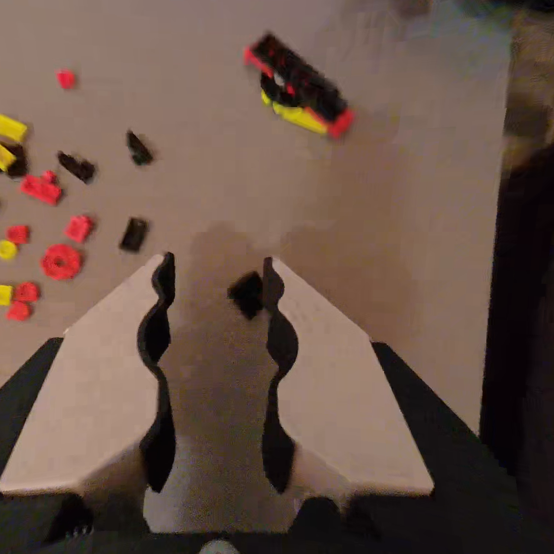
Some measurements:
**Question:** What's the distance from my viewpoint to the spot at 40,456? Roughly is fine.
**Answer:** Close to 6 cm.

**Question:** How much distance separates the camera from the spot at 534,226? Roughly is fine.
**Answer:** 23 cm or so.

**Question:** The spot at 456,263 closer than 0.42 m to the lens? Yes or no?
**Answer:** Yes

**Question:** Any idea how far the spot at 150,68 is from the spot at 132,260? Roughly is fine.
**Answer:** That's roughly 11 cm.

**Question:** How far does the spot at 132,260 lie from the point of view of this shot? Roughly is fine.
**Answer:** About 17 cm from the camera.

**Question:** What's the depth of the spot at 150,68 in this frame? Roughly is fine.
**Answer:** 20 cm, roughly.

